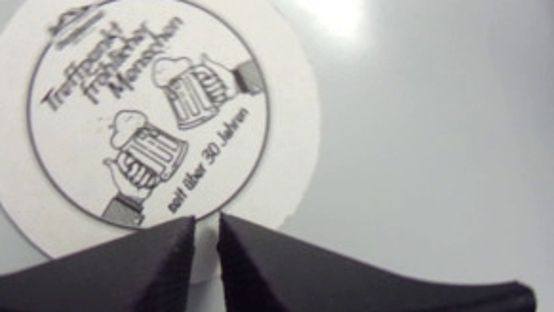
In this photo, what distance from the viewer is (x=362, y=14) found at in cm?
14.7

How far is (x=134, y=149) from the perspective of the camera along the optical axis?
0.115m

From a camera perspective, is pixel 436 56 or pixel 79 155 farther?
pixel 436 56

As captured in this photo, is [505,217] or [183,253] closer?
[183,253]

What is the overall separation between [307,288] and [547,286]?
162 mm

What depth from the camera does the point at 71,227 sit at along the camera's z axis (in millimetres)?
107

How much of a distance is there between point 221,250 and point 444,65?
4.21 inches

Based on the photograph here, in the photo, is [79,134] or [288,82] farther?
[288,82]

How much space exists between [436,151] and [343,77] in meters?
0.045

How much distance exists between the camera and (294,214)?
0.422ft

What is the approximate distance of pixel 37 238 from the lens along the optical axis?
0.103 meters

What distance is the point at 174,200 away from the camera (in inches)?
4.59

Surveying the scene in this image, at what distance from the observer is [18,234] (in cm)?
10.1

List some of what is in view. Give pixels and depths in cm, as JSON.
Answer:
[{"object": "coaster", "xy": [151, 107], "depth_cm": 11.8}]

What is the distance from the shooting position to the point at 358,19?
146mm

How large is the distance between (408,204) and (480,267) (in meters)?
0.046

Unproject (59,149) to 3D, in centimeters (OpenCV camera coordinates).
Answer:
(-5.9, -0.1, 10.8)

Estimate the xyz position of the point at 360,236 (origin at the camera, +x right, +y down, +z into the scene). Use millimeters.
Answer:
(27, 26, 135)
